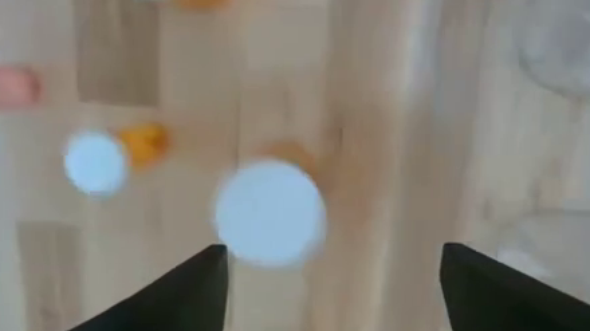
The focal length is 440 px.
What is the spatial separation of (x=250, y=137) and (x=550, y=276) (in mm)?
192

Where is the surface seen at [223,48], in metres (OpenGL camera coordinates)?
(-0.038, 0.061, -0.228)

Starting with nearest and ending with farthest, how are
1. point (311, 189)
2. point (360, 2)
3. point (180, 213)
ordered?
point (311, 189), point (360, 2), point (180, 213)

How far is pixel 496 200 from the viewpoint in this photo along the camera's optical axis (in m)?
0.243

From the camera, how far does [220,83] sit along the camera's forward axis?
233 millimetres

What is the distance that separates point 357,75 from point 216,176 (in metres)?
0.095

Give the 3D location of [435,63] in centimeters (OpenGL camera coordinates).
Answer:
(7.2, 5.2, -22.7)

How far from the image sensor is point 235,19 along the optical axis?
0.738 ft

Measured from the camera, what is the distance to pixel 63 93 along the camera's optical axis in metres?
0.236

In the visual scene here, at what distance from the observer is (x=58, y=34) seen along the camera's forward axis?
228 mm

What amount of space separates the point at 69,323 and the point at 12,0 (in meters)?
0.194

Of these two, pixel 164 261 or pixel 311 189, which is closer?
pixel 311 189

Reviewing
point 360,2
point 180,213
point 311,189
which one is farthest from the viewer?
point 180,213

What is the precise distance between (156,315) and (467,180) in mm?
210

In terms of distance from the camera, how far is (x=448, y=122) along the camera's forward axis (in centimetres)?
23.4

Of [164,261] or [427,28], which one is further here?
[164,261]

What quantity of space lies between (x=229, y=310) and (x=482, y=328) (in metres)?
0.206

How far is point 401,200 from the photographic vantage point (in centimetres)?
24.6

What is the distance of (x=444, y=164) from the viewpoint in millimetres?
240

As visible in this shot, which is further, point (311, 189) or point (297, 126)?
point (297, 126)

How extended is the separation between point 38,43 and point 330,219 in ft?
0.610

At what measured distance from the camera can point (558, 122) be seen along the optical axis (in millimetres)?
232

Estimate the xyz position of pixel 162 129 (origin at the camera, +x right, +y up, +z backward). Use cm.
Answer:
(-7.4, 2.0, -24.0)
